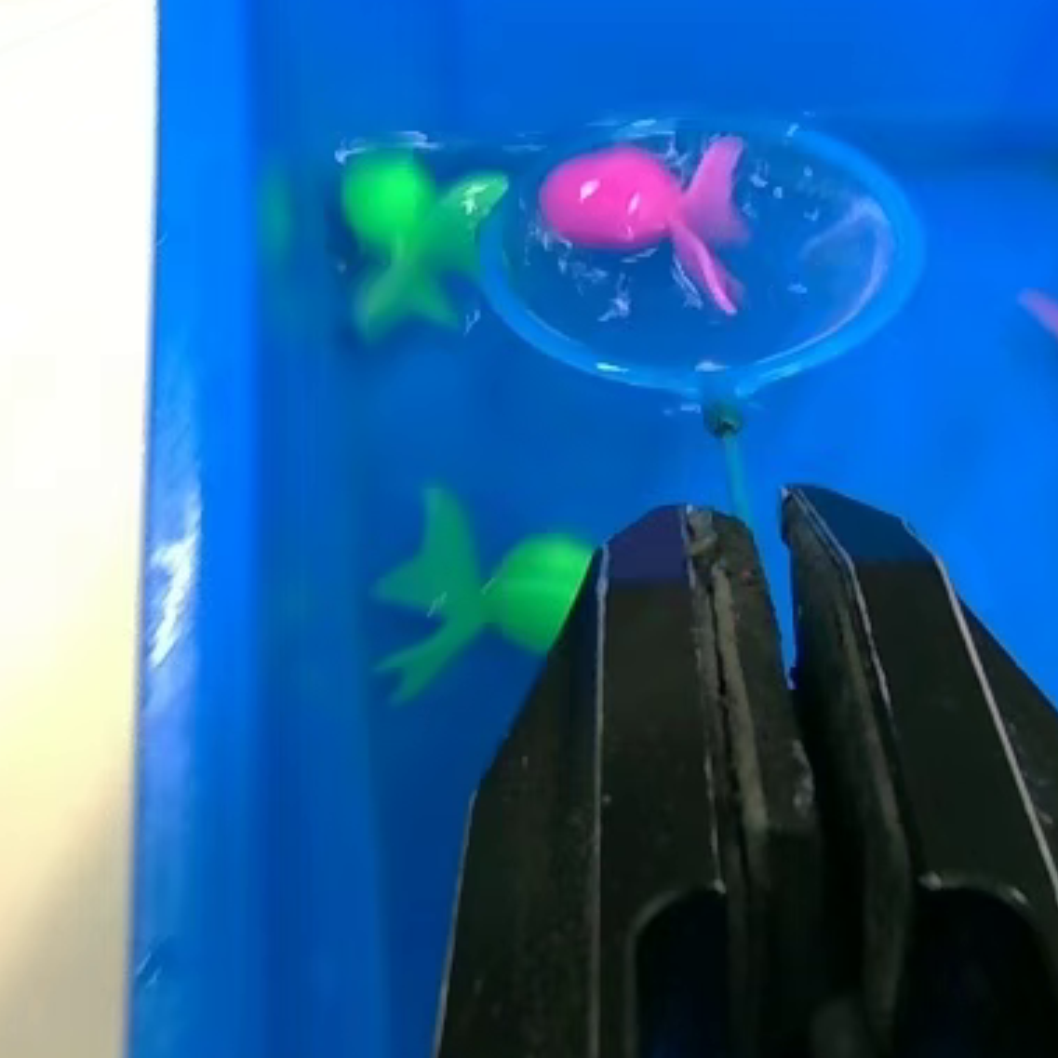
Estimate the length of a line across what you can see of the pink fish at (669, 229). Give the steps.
True size ≈ 3.2 cm
Endpoints: (558, 236), (742, 225)
Size in pixels = √((742 − 558)² + (236 − 225)²) = 184 px
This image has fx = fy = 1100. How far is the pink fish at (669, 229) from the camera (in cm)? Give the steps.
Depth = focal length × true size / size in pixels = 1100 × 3.2 / 184 = 19.1 cm
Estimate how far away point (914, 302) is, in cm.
20.1
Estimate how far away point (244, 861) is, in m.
0.092
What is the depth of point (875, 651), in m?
0.068
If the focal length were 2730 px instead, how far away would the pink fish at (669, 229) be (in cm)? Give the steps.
Depth = focal length × true size / size in pixels = 2730 × 3.2 / 184 = 47.5 cm
